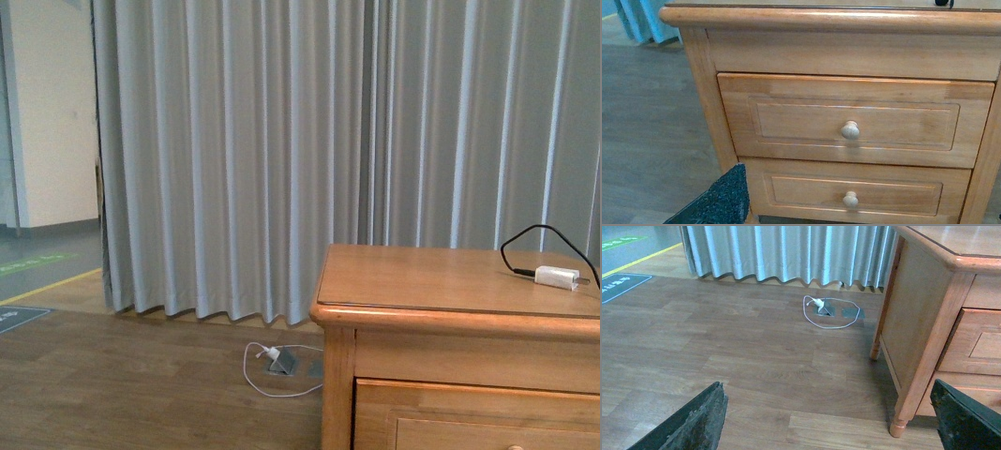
**Question:** How far is it, along the gripper's heading, from the fingertips to the round knob near (850, 131) (cm)?
**Answer:** 29.0cm

